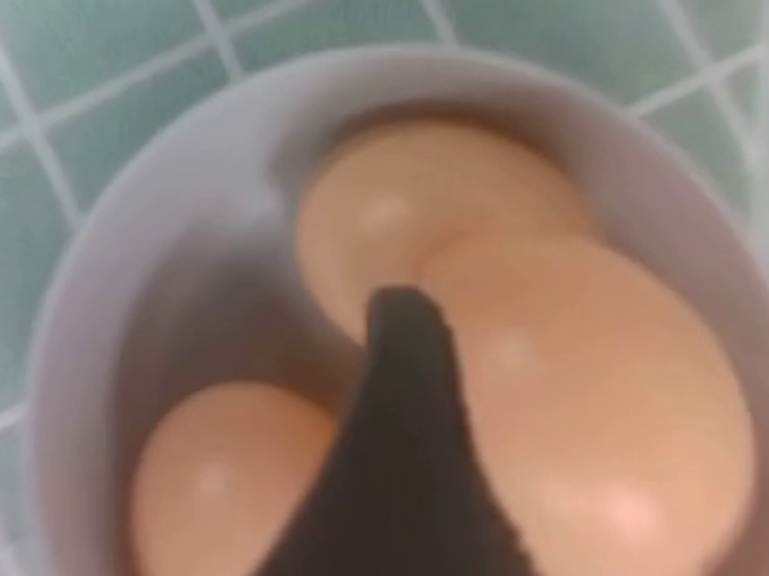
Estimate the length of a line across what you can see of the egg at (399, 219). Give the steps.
True span ≈ 4.3 cm
Edge pixels: (300, 264), (539, 156)
Span in the image = √((539 - 300)² + (264 - 156)²) = 262 px
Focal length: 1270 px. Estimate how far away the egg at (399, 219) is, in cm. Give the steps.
Depth = focal length × true span / span in the image = 1270 × 4.3 / 262 = 20.8 cm
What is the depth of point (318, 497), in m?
0.078
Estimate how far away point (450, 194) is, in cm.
19.8
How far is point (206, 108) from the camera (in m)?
0.206
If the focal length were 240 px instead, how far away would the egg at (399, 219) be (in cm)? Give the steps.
Depth = focal length × true span / span in the image = 240 × 4.3 / 262 = 3.9 cm
